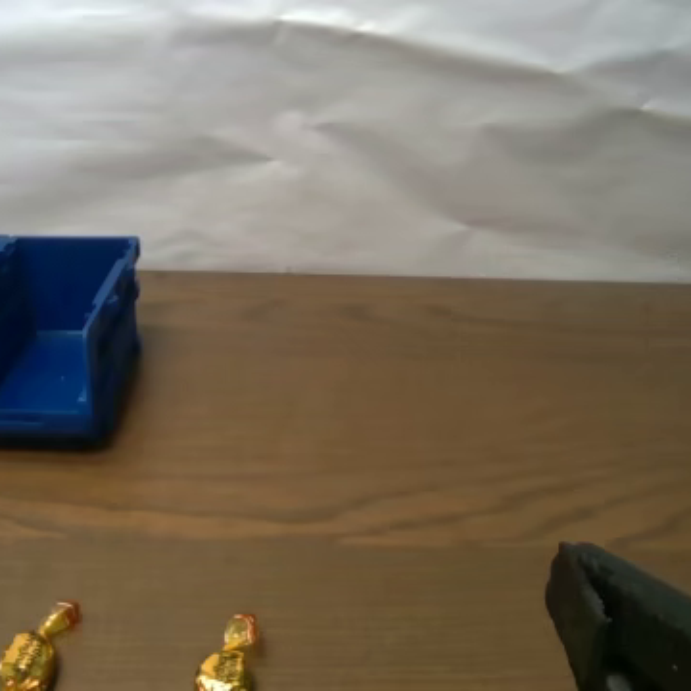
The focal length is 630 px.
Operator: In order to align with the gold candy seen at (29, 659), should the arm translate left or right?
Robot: My answer: left.
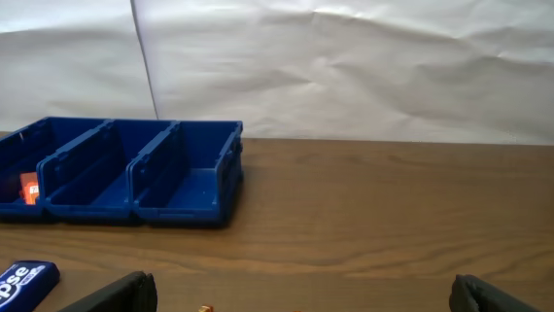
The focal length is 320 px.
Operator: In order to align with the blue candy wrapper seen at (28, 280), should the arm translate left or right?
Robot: My answer: left.
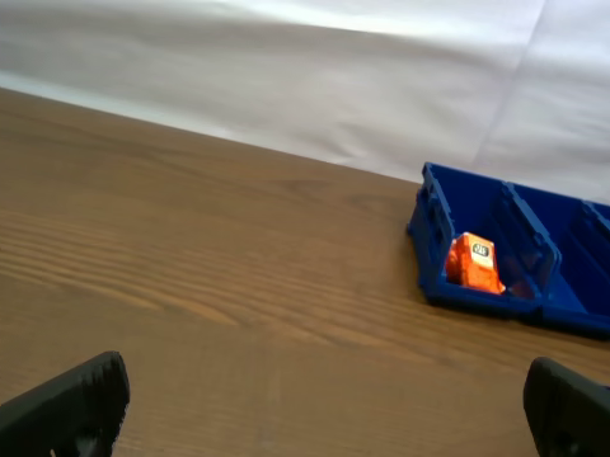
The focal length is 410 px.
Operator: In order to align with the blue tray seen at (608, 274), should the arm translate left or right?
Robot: My answer: right.
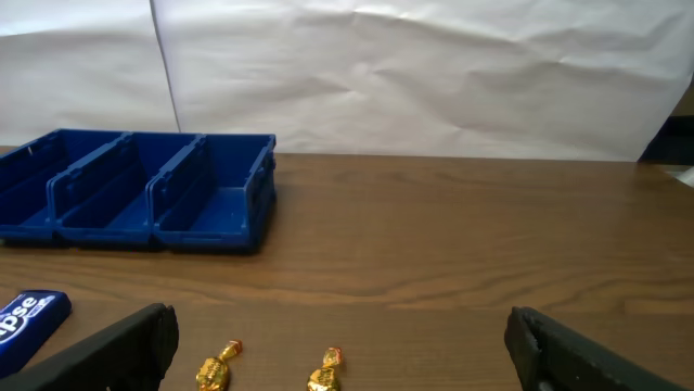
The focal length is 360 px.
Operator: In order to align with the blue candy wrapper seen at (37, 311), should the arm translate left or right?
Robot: My answer: left.
